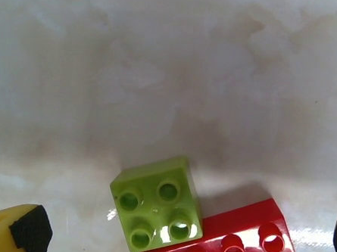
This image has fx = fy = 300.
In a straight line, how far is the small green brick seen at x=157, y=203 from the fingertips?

About 3.1 cm.

